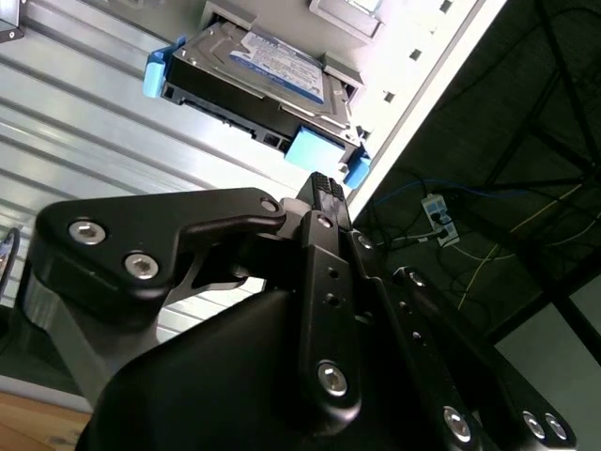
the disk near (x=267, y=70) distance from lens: 8.3 inches.
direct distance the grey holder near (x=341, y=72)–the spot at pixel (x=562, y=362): 66.4 inches.
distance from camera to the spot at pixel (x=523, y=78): 43.2 inches.
